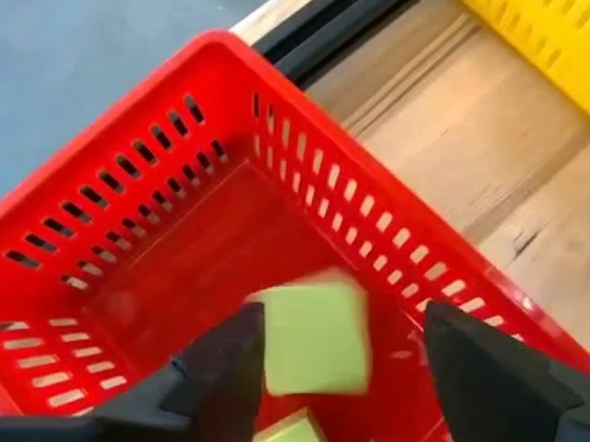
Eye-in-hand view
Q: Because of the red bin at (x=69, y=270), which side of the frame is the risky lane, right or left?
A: left
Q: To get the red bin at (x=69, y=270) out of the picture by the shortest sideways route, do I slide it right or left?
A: left
